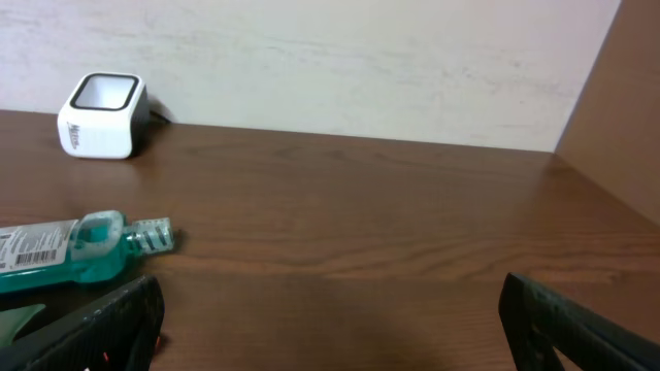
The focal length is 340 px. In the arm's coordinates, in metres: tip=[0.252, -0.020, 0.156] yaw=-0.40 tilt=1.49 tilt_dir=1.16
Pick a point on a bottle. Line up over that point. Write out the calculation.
Bottle: pixel (69, 250)
Where the gripper would land: below the picture
Offset right in the picture: about -0.194 m
Offset up in the picture: about 0.135 m
Picture right, in the arm's axes = (cos(yaw), sin(yaw)) = (cos(-0.40), sin(-0.40)) = (0.921, -0.389)
Picture up, in the arm's axes = (-sin(yaw), cos(yaw)) = (0.389, 0.921)
Move = offset right * picture right + offset up * picture up = -0.194 * (0.921, -0.389) + 0.135 * (0.389, 0.921) = (-0.126, 0.200) m
Goal = tip + move = (0.252, -0.020) + (-0.126, 0.200) = (0.126, 0.180) m
Distance to move = sqrt((-0.126)^2 + 0.200^2) = 0.236 m
Lined up already (within 0.02 m)? 0.236 >= 0.02, so no
